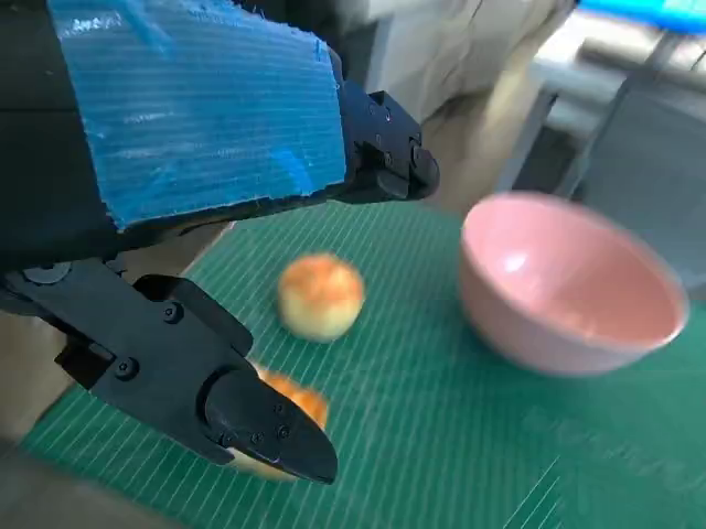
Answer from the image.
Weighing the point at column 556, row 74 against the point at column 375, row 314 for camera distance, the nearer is the point at column 375, row 314.
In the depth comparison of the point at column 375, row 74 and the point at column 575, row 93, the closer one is the point at column 575, row 93.
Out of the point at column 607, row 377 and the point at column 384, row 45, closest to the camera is the point at column 607, row 377.
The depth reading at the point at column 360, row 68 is one thousand four hundred ninety-four millimetres.
